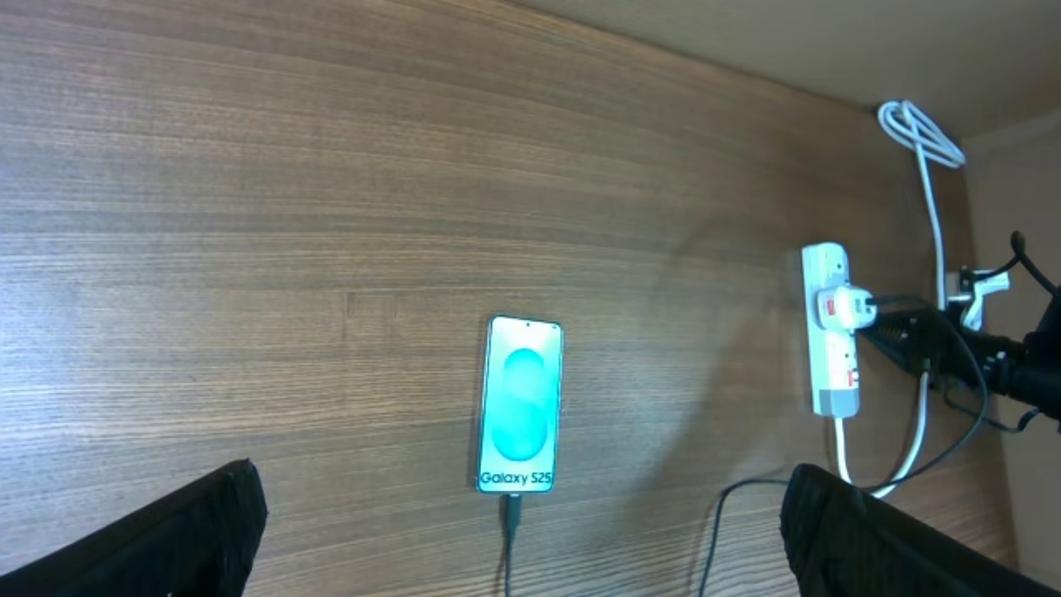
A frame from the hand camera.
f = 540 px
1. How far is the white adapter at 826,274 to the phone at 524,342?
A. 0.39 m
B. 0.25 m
A. 0.39 m
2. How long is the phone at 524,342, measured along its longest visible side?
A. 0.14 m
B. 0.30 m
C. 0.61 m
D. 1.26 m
A. 0.14 m
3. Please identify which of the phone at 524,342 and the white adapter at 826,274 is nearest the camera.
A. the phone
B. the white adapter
A. the phone
